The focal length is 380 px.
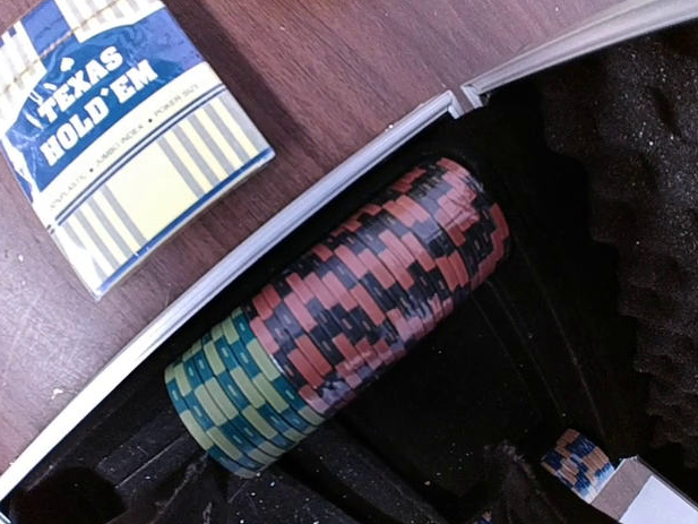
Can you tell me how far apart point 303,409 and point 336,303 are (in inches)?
1.06

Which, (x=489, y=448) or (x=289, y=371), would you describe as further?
(x=489, y=448)

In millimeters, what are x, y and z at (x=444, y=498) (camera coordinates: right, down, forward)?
(43, 107, 147)

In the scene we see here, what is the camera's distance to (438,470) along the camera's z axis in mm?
146

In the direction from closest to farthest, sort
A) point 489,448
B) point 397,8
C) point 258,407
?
point 258,407 < point 397,8 < point 489,448

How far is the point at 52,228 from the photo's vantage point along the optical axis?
8.4 cm

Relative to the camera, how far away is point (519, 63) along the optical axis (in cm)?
7.5

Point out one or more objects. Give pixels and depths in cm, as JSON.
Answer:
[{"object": "blue deck", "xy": [121, 128], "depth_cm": 8.7}]

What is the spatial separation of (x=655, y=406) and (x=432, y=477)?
0.110m

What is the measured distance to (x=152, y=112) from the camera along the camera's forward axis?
0.089 m

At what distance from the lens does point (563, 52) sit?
0.059 m

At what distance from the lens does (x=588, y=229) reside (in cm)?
10.6

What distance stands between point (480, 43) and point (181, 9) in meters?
0.120

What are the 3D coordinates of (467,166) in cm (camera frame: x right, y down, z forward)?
(3.2, -2.6, 10.0)

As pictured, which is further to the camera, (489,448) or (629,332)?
(489,448)

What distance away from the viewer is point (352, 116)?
5.00 inches

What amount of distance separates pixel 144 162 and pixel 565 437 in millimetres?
195

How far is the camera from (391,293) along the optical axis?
91 mm
